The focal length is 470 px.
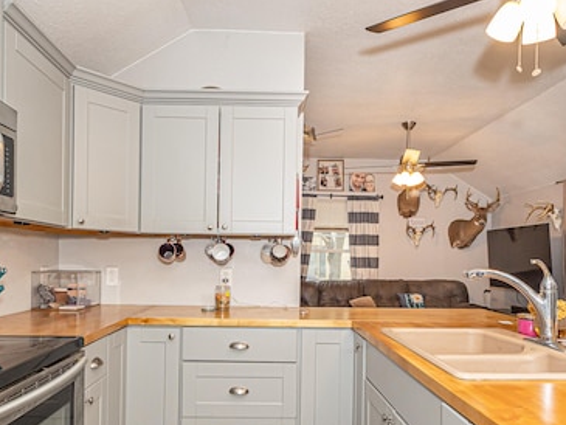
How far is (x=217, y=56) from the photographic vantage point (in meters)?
3.02

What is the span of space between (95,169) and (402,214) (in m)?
5.00

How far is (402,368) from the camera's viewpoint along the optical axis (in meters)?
1.57

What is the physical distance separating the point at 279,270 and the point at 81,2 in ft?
6.02

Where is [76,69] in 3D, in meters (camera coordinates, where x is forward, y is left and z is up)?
(2.48, 1.08, 0.74)

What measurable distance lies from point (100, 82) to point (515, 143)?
4.27 metres

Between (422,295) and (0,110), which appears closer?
(0,110)

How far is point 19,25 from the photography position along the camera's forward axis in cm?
191

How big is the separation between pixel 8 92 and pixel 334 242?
5320mm

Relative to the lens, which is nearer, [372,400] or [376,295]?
[372,400]

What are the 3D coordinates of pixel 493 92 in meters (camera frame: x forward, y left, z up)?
(4.13, -1.75, 0.99)

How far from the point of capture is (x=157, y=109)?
9.13ft

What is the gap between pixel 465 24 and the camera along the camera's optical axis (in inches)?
117

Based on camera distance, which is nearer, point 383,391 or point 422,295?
point 383,391

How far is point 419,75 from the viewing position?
370 centimetres

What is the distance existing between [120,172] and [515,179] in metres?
4.98

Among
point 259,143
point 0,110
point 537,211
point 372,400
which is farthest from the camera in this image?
point 537,211

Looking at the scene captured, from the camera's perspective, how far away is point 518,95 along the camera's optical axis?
4.20m

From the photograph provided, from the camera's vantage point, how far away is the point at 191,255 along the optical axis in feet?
9.92

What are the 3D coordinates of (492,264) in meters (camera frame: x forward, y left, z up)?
(6.26, -2.72, -0.70)

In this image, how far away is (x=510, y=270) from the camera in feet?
18.7

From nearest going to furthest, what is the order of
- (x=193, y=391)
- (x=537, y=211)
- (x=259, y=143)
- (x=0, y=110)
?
(x=0, y=110) < (x=193, y=391) < (x=259, y=143) < (x=537, y=211)

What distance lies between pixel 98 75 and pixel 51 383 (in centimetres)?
174
